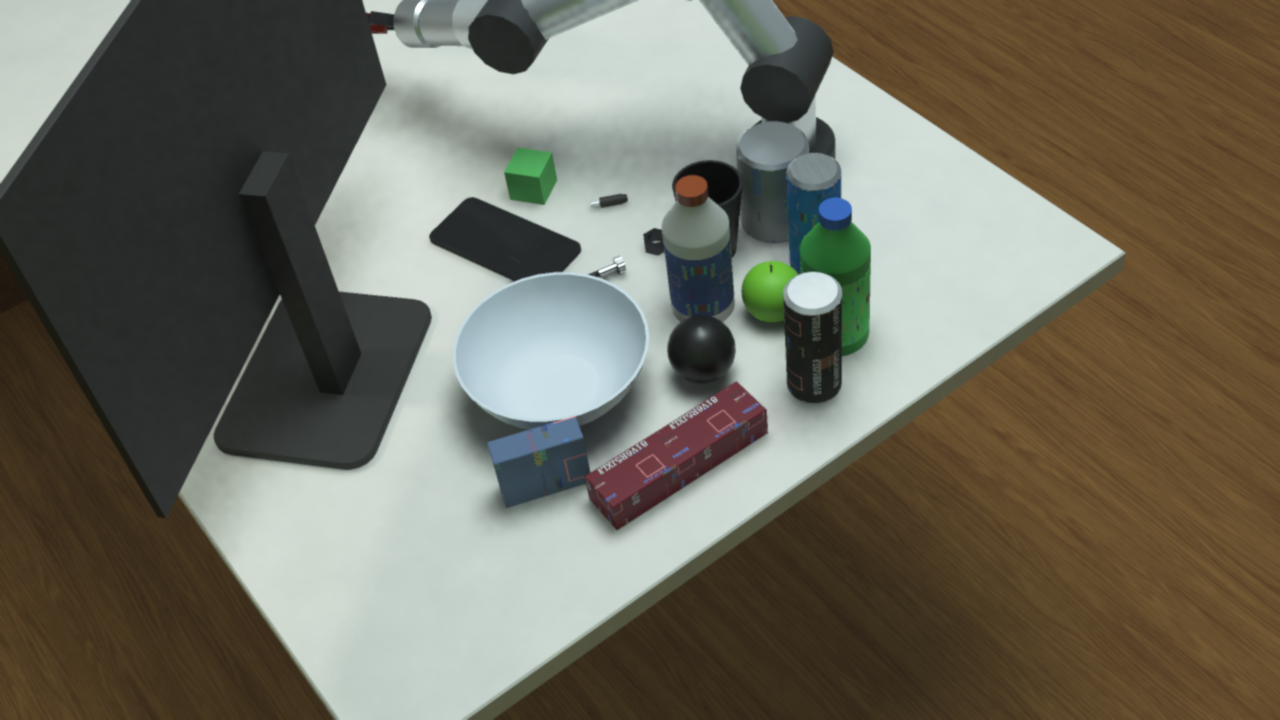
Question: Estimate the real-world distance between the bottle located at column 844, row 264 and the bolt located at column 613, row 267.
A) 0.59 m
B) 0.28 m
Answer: B) 0.28 m

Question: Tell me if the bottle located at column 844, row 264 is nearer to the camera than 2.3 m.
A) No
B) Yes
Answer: B) Yes

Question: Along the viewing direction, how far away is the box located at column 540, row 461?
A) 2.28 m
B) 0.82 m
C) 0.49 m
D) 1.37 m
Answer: D) 1.37 m

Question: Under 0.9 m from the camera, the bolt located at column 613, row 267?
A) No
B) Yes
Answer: A) No

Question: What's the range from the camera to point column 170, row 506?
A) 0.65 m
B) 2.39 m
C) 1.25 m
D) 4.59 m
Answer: C) 1.25 m

